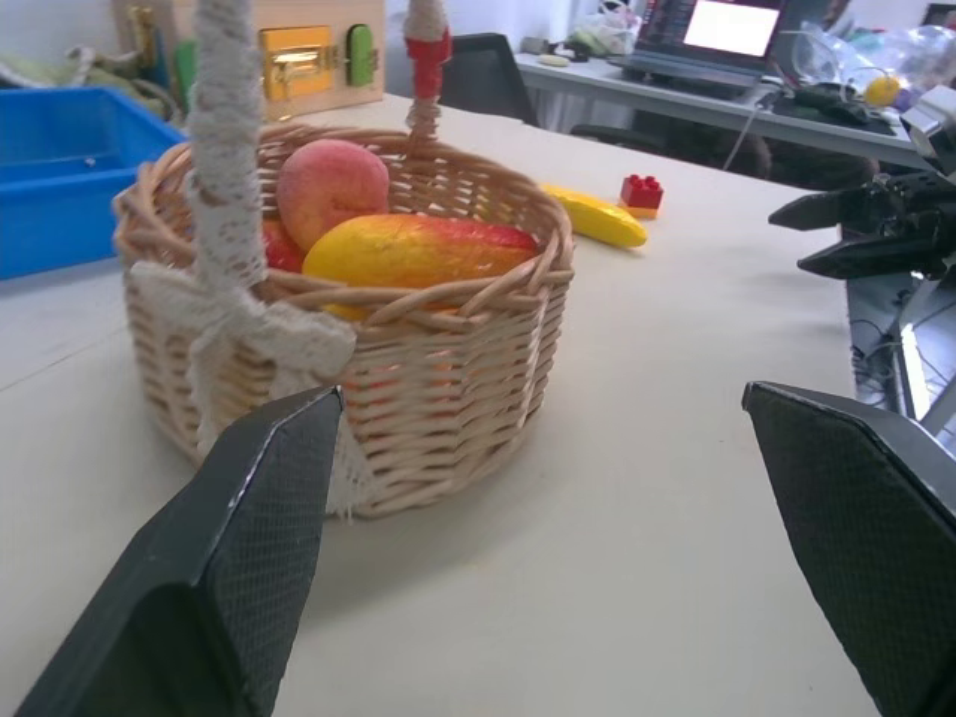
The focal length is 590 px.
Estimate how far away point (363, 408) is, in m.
0.20
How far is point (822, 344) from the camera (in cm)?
40.6
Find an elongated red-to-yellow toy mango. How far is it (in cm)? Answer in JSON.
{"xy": [383, 250], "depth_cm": 25.3}
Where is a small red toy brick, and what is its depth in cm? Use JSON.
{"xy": [643, 193], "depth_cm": 56.4}
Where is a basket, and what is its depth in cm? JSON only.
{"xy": [442, 366], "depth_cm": 20.0}
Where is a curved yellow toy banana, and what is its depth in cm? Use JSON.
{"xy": [599, 220], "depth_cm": 50.9}
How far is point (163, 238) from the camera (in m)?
0.20
